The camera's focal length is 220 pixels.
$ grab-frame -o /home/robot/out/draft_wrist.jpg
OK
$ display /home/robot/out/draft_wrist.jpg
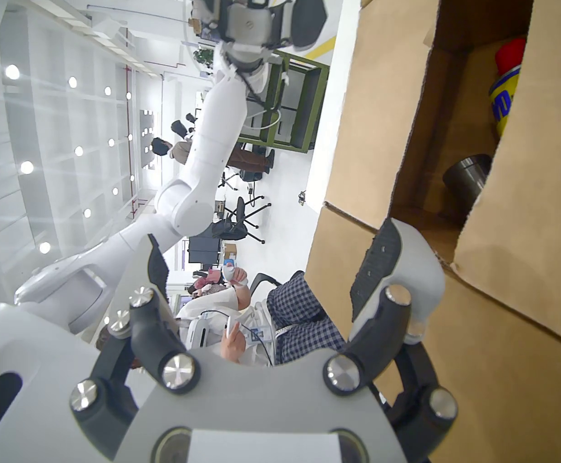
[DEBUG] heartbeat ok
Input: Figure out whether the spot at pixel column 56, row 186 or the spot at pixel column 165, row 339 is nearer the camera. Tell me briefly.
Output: Should be the spot at pixel column 165, row 339.
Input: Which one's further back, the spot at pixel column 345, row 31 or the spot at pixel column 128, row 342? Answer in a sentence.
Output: That would be the spot at pixel column 345, row 31.
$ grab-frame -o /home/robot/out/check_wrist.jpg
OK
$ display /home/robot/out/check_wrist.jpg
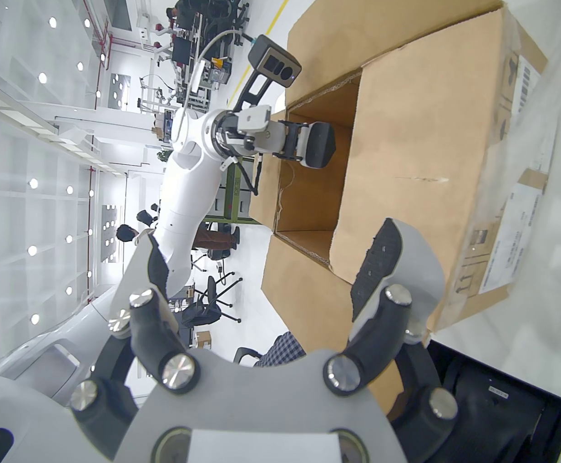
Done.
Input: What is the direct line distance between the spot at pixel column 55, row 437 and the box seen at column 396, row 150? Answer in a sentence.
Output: The distance is about 0.449m.
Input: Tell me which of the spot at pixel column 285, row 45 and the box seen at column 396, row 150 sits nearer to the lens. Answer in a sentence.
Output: It looks like the box seen at column 396, row 150 is nearer.
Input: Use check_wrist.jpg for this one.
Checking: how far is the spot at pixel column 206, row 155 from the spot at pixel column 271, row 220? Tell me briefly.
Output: Roughly 0.179m.
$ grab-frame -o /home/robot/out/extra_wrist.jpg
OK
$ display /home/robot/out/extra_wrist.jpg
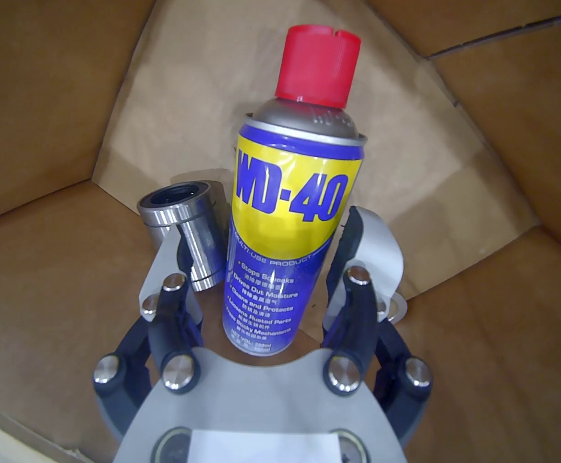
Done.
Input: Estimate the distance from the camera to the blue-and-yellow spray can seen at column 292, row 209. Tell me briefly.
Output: Around 0.099m.
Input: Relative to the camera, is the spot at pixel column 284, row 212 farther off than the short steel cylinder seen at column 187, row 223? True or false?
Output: False.
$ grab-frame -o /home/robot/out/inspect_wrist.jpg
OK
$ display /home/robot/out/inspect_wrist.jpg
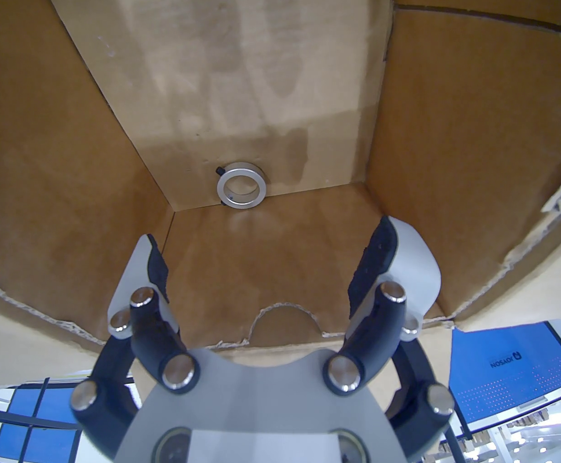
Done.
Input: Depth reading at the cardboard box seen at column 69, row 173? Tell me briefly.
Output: Close to 0.120m.
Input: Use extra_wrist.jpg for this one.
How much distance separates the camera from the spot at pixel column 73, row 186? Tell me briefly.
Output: Looks like 0.162m.
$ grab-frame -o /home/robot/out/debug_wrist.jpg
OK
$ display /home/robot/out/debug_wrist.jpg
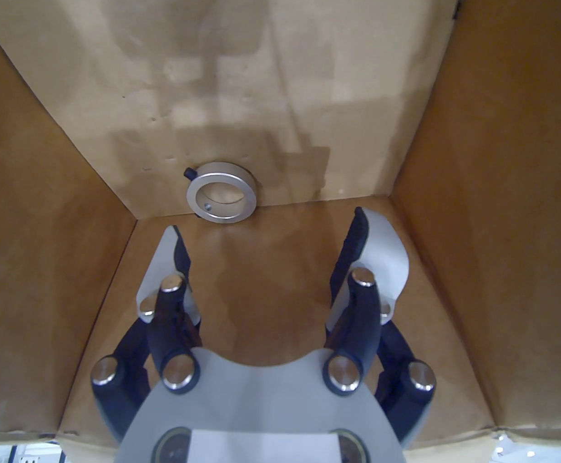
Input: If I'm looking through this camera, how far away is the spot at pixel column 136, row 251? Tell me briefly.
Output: Roughly 0.166m.
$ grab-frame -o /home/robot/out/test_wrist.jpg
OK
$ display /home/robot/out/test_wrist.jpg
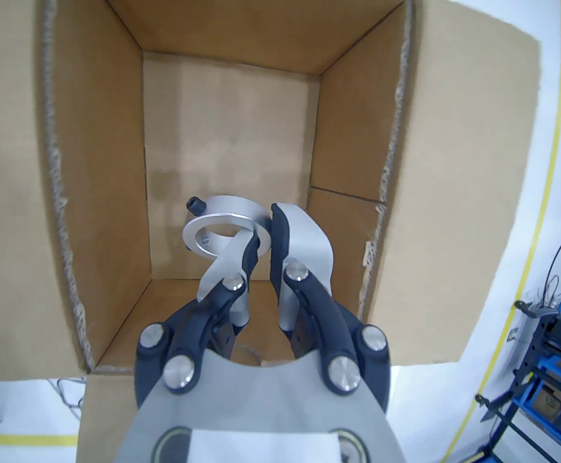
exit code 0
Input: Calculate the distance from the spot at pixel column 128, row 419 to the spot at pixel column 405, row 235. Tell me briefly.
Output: Somewhere around 0.262m.
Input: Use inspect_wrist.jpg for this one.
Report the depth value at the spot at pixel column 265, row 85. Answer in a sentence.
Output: It's roughly 0.162m from the lens.
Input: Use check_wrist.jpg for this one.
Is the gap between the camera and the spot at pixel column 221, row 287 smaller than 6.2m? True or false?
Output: True.
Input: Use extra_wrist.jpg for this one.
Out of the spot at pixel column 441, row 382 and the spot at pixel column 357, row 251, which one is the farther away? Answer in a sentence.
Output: The more distant is the spot at pixel column 441, row 382.
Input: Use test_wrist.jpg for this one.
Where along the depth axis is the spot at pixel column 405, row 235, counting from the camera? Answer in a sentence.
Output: The spot at pixel column 405, row 235 sits about 0.174m away.
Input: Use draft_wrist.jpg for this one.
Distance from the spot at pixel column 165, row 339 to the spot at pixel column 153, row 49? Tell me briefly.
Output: roughly 7.194m
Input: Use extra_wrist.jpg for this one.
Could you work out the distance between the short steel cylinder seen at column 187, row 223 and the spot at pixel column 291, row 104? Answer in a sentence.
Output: That's roughly 0.095m.
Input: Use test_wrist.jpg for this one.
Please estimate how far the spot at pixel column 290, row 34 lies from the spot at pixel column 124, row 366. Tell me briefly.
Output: Approximately 0.329m.
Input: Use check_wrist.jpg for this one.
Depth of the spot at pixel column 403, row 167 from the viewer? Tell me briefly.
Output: 0.183m, roughly.
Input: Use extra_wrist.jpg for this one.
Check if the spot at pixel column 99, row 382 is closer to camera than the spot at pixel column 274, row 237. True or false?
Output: True.
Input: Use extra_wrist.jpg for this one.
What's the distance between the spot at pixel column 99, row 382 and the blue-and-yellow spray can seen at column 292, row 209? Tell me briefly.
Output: Estimated: 0.093m.
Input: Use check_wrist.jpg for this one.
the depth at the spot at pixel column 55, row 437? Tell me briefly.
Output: 0.193m, roughly.
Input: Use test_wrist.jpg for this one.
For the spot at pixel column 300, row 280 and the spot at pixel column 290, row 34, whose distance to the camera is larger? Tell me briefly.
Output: Farther: the spot at pixel column 290, row 34
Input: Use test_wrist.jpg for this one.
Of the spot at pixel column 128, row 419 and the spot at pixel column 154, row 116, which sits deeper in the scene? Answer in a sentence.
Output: My answer is the spot at pixel column 154, row 116.
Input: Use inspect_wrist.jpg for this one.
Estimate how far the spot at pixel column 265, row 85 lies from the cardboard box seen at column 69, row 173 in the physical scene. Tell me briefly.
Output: roughly 0.147m
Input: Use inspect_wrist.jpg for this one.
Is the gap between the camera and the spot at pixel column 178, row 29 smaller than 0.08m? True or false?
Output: False.
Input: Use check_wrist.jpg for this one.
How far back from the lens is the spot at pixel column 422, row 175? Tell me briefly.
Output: 0.169m.
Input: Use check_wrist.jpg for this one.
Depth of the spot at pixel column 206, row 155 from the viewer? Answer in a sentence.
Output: The depth is 0.335m.
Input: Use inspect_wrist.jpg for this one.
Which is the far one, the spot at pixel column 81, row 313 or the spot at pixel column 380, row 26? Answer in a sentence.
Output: The spot at pixel column 380, row 26 is the more distant one.
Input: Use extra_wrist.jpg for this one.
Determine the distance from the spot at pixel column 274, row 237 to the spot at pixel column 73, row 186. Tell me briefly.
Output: Looks like 0.180m.
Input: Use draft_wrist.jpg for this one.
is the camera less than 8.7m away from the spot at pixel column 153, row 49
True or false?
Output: True.
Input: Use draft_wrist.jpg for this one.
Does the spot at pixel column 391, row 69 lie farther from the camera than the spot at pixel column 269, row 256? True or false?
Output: False.
